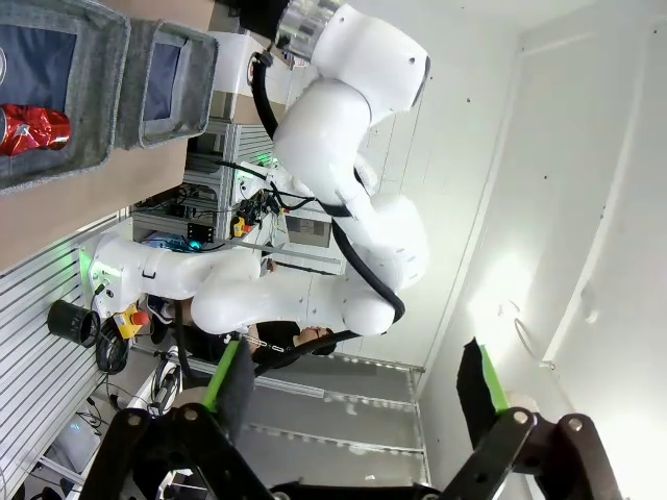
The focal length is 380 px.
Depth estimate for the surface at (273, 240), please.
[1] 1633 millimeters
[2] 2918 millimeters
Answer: [2] 2918 millimeters
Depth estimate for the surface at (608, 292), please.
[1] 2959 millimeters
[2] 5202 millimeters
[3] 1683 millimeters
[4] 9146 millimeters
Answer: [3] 1683 millimeters
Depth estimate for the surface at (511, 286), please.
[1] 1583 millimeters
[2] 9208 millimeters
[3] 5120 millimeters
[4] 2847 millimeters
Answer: [4] 2847 millimeters
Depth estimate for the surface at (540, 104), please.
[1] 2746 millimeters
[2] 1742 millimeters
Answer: [1] 2746 millimeters
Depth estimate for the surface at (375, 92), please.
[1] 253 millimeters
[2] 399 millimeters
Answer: [2] 399 millimeters
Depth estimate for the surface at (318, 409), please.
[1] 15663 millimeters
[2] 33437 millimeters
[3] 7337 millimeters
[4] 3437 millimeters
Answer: [4] 3437 millimeters
